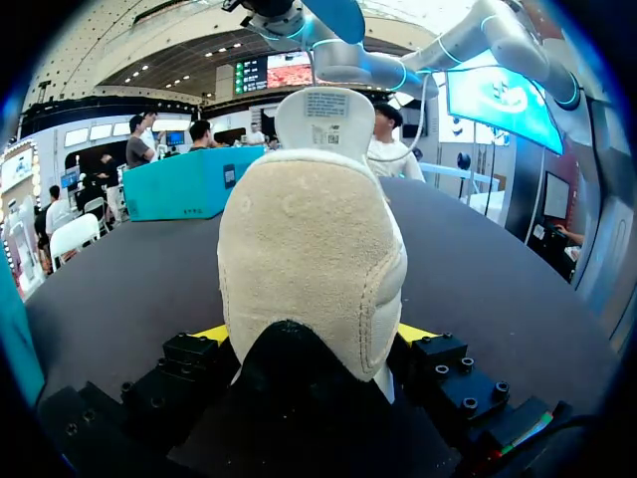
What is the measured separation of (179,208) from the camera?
0.378 meters

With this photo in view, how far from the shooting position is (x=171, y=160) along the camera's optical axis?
1.081 feet

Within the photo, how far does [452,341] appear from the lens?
6.3cm

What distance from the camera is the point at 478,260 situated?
0.228 metres

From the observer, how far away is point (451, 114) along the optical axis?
930 mm

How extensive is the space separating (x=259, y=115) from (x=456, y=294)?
295.40 inches

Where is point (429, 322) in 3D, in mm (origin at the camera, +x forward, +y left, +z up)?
(146, -92, -64)

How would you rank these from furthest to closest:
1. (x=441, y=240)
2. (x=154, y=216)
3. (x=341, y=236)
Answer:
(x=154, y=216) > (x=441, y=240) > (x=341, y=236)

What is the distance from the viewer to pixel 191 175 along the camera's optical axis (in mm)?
345

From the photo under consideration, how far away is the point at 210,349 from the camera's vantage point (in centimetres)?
6.4

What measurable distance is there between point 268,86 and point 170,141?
3595 mm

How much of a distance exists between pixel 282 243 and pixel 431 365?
63 millimetres

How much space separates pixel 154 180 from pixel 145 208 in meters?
0.087

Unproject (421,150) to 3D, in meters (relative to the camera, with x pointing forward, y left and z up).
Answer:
(4.590, -2.722, 2.414)

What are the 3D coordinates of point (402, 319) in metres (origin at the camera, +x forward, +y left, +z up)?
(0.152, -0.069, -0.060)

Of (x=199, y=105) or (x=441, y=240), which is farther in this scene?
(x=199, y=105)

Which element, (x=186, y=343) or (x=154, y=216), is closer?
(x=186, y=343)

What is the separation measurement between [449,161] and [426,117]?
4.883 ft

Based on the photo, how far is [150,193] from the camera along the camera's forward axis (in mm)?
367

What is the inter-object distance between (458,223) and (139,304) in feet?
1.725

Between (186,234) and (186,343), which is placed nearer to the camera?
(186,343)

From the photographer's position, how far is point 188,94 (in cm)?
521.9

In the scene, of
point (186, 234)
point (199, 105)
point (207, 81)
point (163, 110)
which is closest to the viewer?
point (186, 234)
